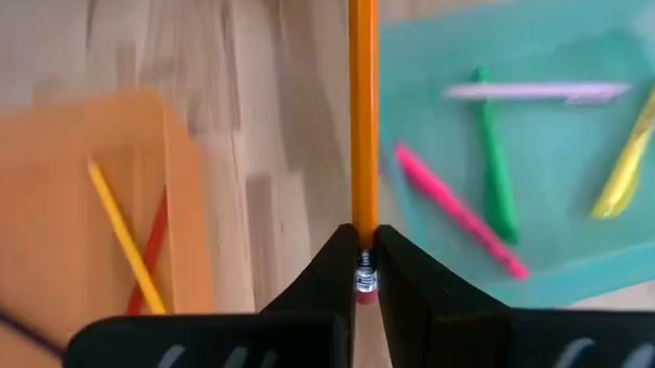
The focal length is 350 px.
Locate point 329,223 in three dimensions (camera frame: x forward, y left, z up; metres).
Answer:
(0.265, -0.002, -0.030)

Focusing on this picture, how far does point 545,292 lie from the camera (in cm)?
24.4

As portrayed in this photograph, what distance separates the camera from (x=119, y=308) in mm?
258

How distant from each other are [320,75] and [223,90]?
82mm

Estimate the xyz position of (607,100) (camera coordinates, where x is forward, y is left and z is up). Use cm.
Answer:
(27.5, -22.6, 6.7)

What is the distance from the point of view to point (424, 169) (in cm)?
26.5

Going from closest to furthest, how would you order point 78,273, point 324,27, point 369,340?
point 369,340
point 78,273
point 324,27

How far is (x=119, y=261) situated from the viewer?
0.266 meters

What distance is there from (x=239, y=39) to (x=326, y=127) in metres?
0.112

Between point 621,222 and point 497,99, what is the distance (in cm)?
12.9

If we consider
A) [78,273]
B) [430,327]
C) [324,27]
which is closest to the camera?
[430,327]

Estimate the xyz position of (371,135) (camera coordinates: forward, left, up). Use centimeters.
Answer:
(9.9, -1.2, 1.4)

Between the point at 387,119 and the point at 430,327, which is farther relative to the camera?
the point at 387,119

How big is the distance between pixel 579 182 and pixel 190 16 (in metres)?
0.352

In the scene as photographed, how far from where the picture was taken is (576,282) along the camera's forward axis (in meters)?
0.245

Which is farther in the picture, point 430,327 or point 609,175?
point 609,175

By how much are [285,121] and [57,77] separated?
204 mm

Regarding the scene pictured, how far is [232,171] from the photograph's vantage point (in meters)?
0.278

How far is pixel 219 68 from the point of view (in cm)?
29.9

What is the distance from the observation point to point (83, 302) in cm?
26.0

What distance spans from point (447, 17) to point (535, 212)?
176 millimetres

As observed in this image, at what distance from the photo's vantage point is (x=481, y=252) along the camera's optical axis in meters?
0.255

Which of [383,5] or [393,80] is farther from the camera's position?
[383,5]
